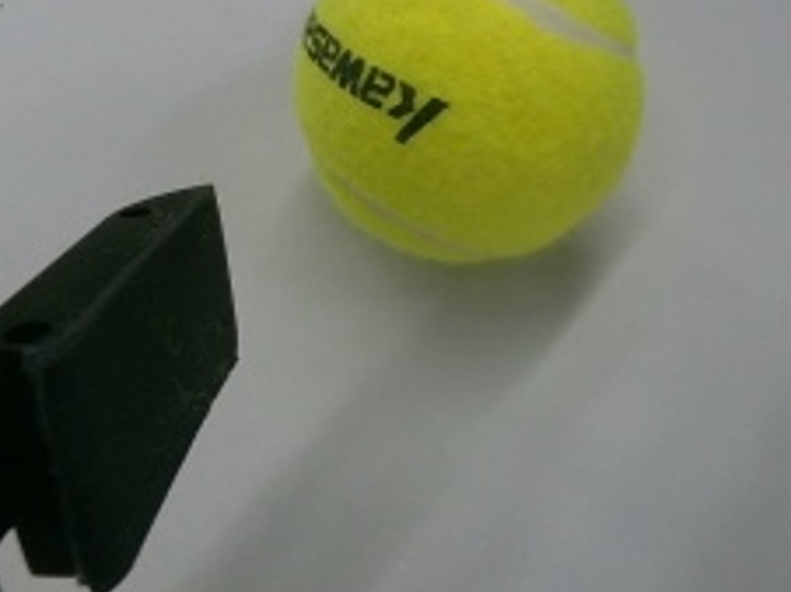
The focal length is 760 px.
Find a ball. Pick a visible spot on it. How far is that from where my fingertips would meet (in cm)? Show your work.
Where the fingertips would meet: pixel (526, 261), depth: about 10.8 cm
Ball: pixel (467, 82), depth: about 11.8 cm
Forward = object depth - fingertip depth = 11.8 - 10.8 = 1.0 cm
Right of the fingertips: about -0.9 cm
Down from the fingertips: about -2.8 cm
Total distance = sqrt(forward^2 + right^2 + down^2) = sqrt(1.0^2 + (-0.9)^2 + (-2.8)^2) = 3.1 cm
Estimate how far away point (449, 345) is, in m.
0.158
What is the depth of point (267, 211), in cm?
16.6
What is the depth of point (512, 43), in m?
0.118
